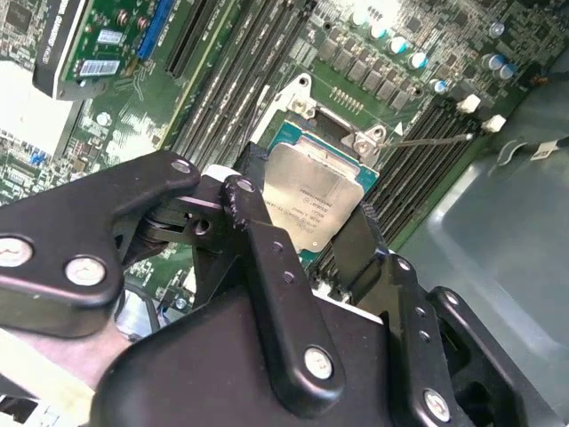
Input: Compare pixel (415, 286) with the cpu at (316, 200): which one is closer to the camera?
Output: pixel (415, 286)
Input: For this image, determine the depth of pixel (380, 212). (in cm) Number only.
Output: 23.9
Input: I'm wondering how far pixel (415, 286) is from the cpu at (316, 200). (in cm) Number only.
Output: 5.5
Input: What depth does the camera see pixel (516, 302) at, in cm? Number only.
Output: 15.4
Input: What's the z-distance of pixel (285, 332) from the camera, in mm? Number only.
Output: 65
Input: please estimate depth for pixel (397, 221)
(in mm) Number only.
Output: 241
